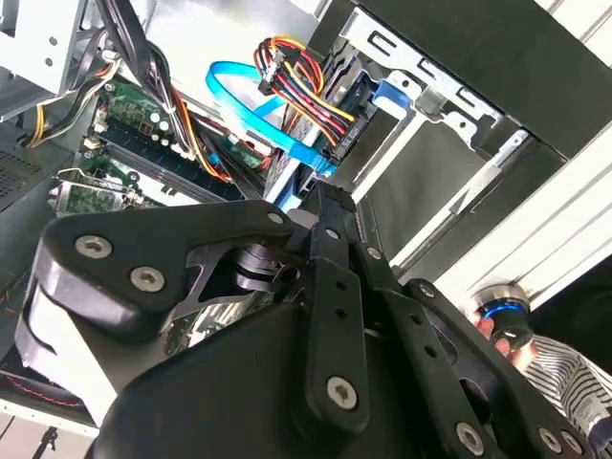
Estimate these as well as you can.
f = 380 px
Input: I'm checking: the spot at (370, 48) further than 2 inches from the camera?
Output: Yes.
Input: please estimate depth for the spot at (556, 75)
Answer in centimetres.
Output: Around 15 centimetres.
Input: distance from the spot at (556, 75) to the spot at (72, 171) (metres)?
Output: Around 0.37 metres.
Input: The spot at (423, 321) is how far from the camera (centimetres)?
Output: Around 9 centimetres.
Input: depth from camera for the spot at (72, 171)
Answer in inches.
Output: Around 14 inches.
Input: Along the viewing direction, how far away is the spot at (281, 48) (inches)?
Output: Around 8 inches.
